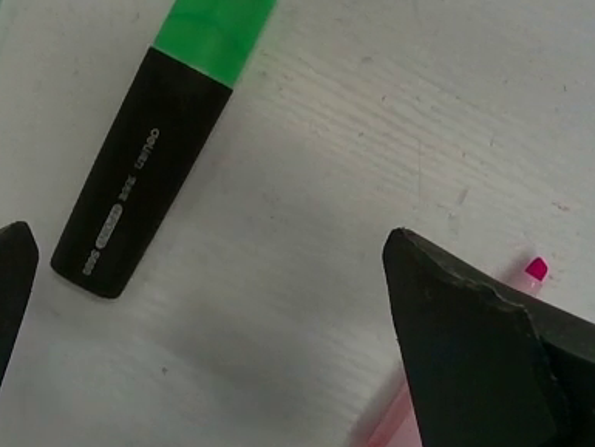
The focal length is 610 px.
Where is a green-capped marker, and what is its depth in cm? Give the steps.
Position in the image: (190, 70)
Edge pixels: (122, 106), (201, 146)
Size in the image = √((201 - 122)² + (146 - 106)²) = 89 px
True size ≈ 2.5 cm
Distance = focal length · true size / size in the image = 610 · 2.5 / 89 = 17.1 cm
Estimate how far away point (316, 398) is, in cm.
18.9
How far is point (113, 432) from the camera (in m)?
0.193
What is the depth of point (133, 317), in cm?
19.1
